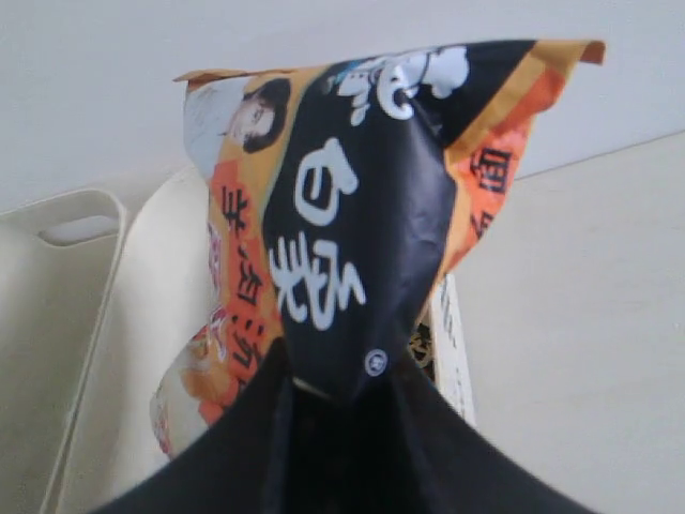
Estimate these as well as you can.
1. Can you tell how far the orange-and-white packet at (353, 214) is from the camera in m?
0.08 m
2. Let me know the depth of point (465, 382). Measure in m.
0.30 m
3. Checking: how far is point (567, 367) from my camera right now in m?
0.32 m
4. Is point (564, 307) more than 0.7 m from where the picture was taken? Yes or no?
no
5. In this image, is point (427, 78) over 0.05 m away from the camera? Yes or no?
yes
6. camera to point (510, 335) distance pls
Measure in m.
0.34 m
7. If I drew a straight line from the orange-and-white packet at (353, 214) to point (465, 382), how long would it be in m?
0.25 m
